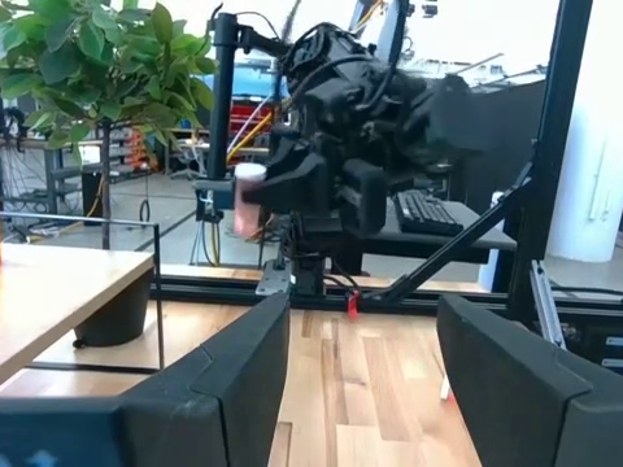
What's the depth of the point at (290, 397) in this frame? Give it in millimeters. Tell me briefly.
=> From the lens, the point at (290, 397) is about 460 mm away.
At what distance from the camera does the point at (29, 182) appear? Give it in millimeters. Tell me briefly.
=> The z-distance from the camera to the point at (29, 182) is 3903 mm.
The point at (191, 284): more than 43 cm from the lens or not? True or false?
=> true
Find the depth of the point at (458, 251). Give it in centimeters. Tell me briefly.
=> The camera sees the point at (458, 251) at a depth of 67.2 cm.
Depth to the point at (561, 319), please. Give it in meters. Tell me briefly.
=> The z-distance from the camera to the point at (561, 319) is 0.677 m.
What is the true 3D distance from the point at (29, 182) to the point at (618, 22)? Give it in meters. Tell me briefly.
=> The point at (29, 182) and the point at (618, 22) sit about 5.261 m from each other.
